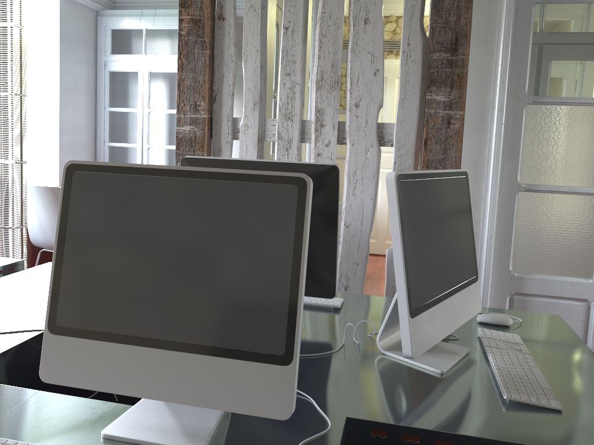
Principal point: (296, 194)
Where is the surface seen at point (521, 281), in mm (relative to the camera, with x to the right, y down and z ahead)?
(1079, 424, 2472)

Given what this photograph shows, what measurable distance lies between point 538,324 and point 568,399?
528 mm

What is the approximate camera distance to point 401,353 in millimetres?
1329

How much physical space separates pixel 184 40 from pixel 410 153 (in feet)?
4.28

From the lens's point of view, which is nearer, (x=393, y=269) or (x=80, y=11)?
(x=393, y=269)

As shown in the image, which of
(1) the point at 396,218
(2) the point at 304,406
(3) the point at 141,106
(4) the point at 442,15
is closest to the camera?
(2) the point at 304,406

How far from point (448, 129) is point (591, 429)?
1627 millimetres

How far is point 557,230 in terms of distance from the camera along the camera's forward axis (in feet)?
7.98

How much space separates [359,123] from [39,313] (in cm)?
166

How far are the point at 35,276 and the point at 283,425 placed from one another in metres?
1.35

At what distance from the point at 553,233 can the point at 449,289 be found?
1392 millimetres

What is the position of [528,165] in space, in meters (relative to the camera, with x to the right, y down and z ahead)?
(1.10, -0.13, 2.44)

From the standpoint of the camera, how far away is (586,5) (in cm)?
233

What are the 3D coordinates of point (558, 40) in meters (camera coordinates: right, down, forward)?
(1.20, -0.71, 2.36)

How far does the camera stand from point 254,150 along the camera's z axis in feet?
8.84

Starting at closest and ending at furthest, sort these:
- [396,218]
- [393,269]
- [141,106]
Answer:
1. [396,218]
2. [393,269]
3. [141,106]

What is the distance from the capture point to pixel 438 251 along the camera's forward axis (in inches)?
50.6

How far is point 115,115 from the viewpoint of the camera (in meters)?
6.71

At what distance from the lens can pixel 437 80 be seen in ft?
7.98

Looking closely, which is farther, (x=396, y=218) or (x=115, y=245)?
(x=396, y=218)

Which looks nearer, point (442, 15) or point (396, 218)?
point (396, 218)

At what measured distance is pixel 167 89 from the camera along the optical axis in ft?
21.4

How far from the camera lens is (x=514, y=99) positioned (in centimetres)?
241
